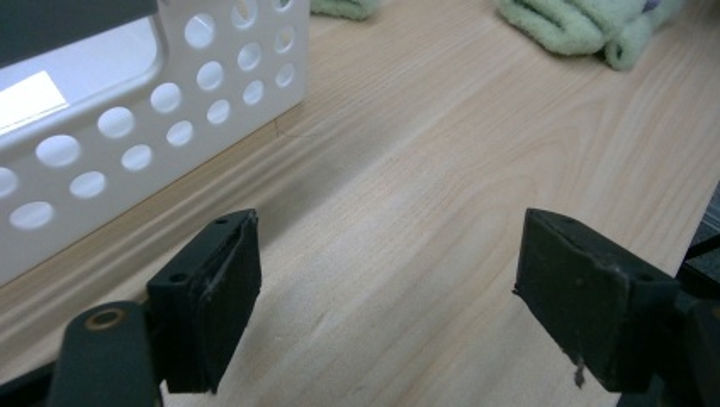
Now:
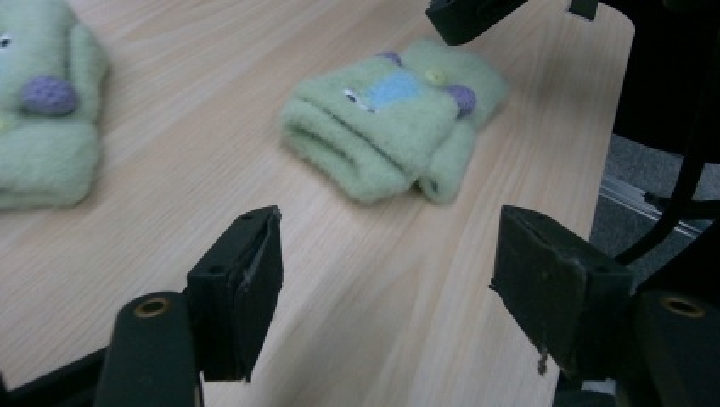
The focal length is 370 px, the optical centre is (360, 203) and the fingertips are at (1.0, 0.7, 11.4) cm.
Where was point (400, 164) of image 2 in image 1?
[601, 23]
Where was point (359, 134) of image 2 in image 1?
[569, 2]
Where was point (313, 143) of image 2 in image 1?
[526, 10]
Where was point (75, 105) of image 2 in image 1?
out of view
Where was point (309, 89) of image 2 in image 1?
out of view
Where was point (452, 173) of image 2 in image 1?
[637, 43]
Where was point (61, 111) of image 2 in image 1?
out of view
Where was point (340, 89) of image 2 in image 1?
out of view
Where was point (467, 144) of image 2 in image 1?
[646, 34]
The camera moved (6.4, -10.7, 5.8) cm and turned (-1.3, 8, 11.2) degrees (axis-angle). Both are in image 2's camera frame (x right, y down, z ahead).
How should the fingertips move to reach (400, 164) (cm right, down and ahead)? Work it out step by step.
In image 1: (601, 23)
Lens distortion: small
Corrected for the turn = (601, 23) rotated by (1.3, -8, -11.2) degrees = (499, -11)
Disparity in y = -11 - 164 = -175 px
Pixels from centre = -11 - 203 = -214 px
Depth = (focal length * move down - pixels from centre * move ahead) / disparity = (370 * (-10.7) - (-214) * 5.8) / (-175) = (-3959 - (-1241.2)) / (-175) = -2717.8 / (-175) = 15.5 cm
Right of the camera = (x - centre x) * depth / focal length = (400 - 360) * 15.5 / 370 = 1.7 cm
Down from the camera = (y - centre y) * depth / focal length = (164 - 203) * 15.5 / 370 = -1.6 cm
Offset = (right, down, depth) - fingertips = (1.7, -1.6, 15.5) - (1.0, 0.7, 11.4) = (0.7, -2.3, 4.1) cm
Would closing now pinch that exact spot? no
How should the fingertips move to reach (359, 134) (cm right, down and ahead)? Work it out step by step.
In image 1: (569, 2)
Lens distortion: small
Corrected for the turn = (569, 2) rotated by (1.3, -8, -11.2) degrees = (467, -27)
Disparity in y = -27 - 134 = -161 px
Pixels from centre = -27 - 203 = -230 px
Depth = (focal length * move down - pixels from centre * move ahead) / disparity = (370 * (-10.7) - (-230) * 5.8) / (-161) = (-3959 - (-1334)) / (-161) = -2625 / (-161) = 16.3 cm
Right of the camera = (x - centre x) * depth / focal length = (359 - 360) * 16.3 / 370 = 0.0 cm
Down from the camera = (y - centre y) * depth / focal length = (134 - 203) * 16.3 / 370 = -3.0 cm
Offset = (right, down, depth) - fingertips = (0.0, -3.0, 16.3) - (1.0, 0.7, 11.4) = (-1.0, -3.7, 4.9) cm
Would closing now pinch that exact spot? no
